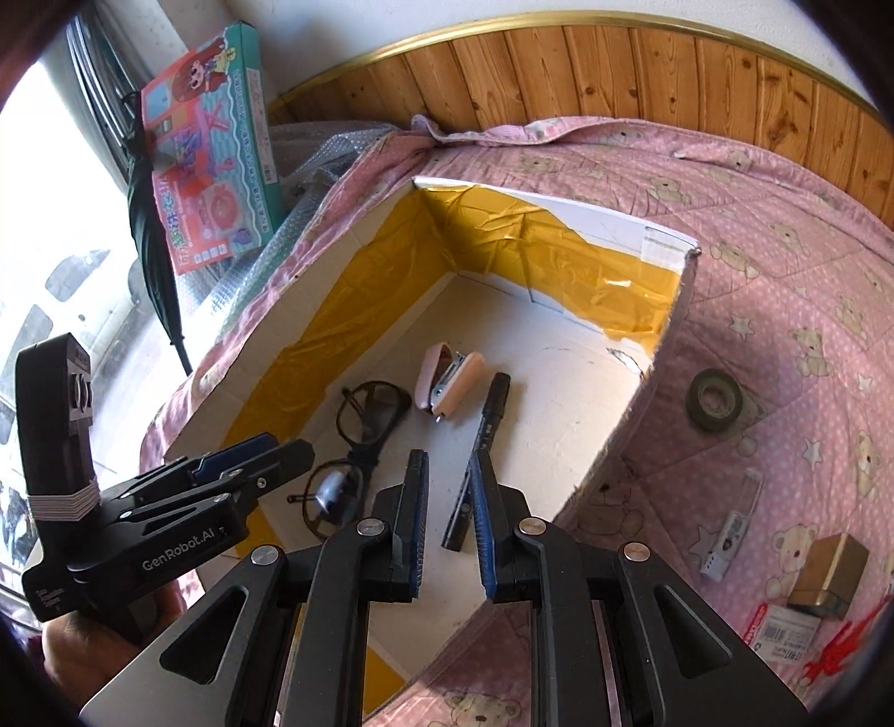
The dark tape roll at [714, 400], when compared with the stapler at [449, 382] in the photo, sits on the right.
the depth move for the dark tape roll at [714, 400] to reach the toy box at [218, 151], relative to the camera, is farther
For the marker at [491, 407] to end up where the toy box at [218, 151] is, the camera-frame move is 0.446m left, 0.427m up and 0.182m forward.
